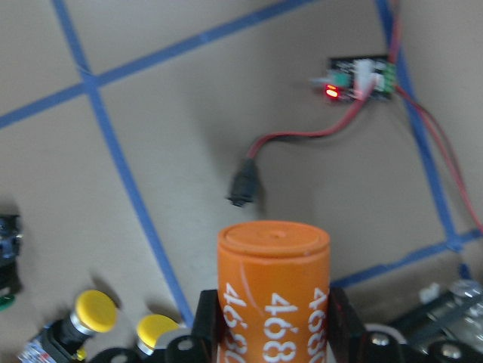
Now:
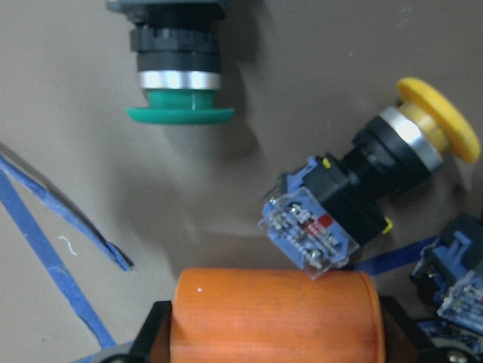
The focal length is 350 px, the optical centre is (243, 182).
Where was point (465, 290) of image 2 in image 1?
out of view
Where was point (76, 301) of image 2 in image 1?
out of view
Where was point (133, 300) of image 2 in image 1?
out of view
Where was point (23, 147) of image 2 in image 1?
out of view
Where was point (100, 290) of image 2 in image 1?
out of view
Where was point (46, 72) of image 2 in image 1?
out of view
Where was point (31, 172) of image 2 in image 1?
out of view
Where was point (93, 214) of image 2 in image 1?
out of view
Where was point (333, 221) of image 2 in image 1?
out of view
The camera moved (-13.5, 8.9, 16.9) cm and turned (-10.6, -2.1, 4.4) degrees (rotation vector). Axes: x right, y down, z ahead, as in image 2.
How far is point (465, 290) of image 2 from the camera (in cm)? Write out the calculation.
In image 1: out of view, so can't triangulate
Depth ≈ 13.7 cm
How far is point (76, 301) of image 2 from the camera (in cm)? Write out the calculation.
In image 1: out of view, so can't triangulate
Depth ≈ 17.8 cm
